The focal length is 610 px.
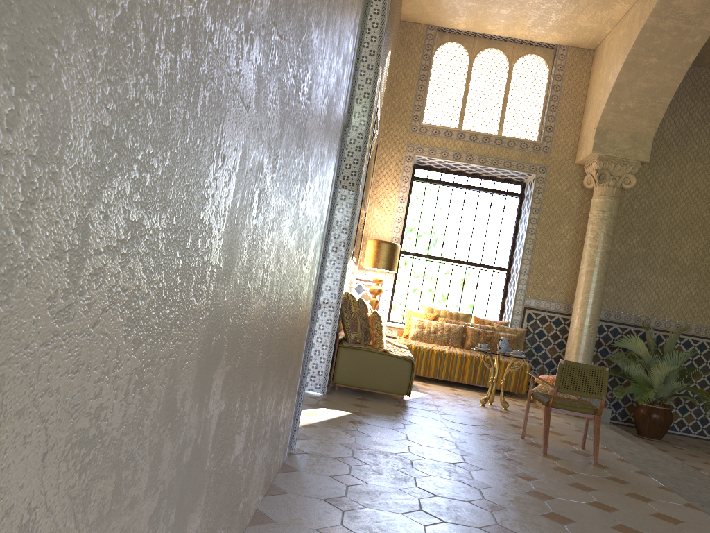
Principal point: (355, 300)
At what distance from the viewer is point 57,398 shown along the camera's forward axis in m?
1.20

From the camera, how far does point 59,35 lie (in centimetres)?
100

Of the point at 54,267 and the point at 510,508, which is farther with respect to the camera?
the point at 510,508

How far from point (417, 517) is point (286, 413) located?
1303 millimetres

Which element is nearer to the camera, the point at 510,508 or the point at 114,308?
the point at 114,308

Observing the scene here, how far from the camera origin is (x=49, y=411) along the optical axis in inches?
46.3

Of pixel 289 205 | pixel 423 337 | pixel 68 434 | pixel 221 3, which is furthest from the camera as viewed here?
pixel 423 337

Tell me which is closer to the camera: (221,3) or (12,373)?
(12,373)

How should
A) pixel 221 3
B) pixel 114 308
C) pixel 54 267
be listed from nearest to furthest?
pixel 54 267
pixel 114 308
pixel 221 3

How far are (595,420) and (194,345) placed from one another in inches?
275

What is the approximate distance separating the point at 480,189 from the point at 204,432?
13602 mm

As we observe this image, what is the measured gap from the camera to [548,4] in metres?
12.4

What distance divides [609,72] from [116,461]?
13.6m

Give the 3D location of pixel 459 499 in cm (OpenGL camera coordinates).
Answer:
(89, -170, -525)

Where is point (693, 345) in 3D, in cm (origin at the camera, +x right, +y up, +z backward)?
(769, -103, -1397)

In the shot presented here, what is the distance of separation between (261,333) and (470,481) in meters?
3.41

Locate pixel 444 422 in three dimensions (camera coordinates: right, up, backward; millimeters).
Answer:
(1264, -1722, -8711)

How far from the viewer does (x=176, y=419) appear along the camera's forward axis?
201 centimetres

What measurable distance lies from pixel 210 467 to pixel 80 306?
1.55 metres

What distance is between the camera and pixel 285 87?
282 centimetres

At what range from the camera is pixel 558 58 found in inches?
553

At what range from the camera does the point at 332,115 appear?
186 inches

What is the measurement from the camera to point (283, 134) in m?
2.95
